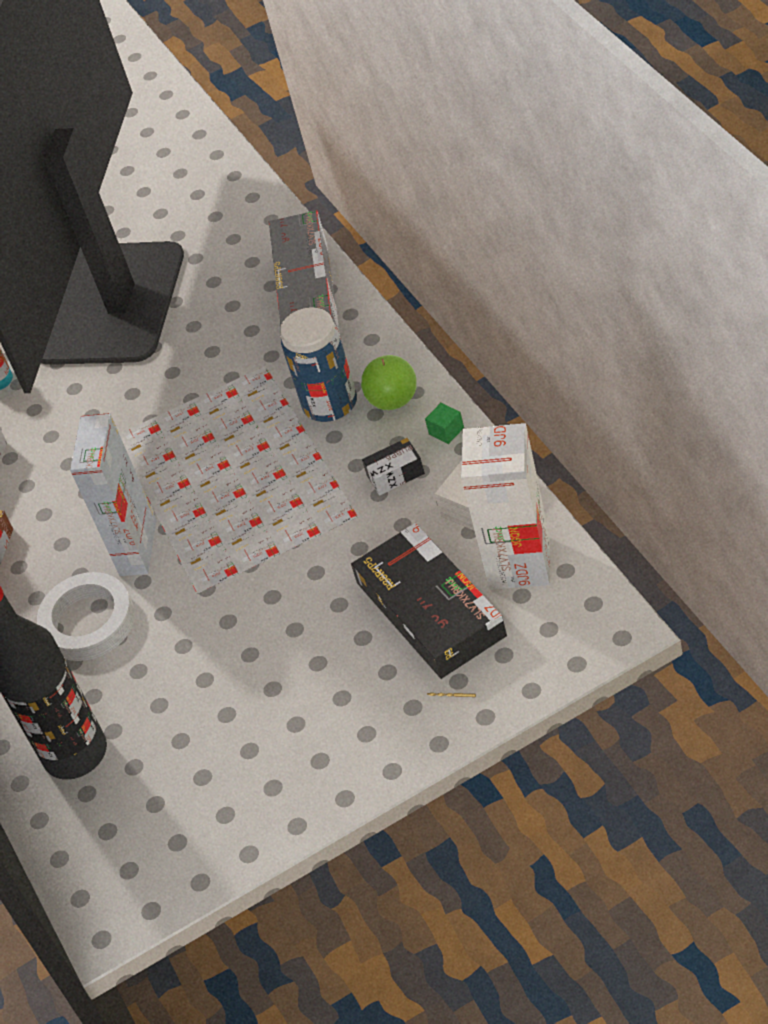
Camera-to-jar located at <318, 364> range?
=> 250 cm.
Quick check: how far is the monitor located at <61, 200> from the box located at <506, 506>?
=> 75 cm.
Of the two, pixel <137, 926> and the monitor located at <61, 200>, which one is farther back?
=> The monitor located at <61, 200>.
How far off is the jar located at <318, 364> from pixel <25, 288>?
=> 36 cm.
